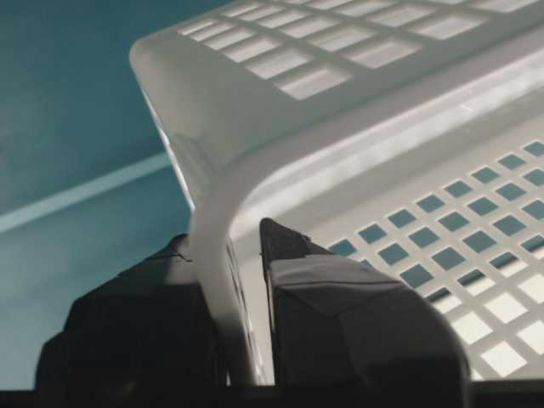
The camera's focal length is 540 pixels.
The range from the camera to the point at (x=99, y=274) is 19.7 inches.
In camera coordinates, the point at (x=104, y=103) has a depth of 17.9 inches.
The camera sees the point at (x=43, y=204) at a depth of 18.3 inches.
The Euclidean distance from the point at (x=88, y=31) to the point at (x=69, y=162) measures 4.3 inches.
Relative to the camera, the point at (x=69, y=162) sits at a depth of 18.1 inches.
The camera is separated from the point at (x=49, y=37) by 16.8 inches.
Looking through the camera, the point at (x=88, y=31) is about 17.1 inches away.
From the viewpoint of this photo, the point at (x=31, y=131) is 17.5 inches away.
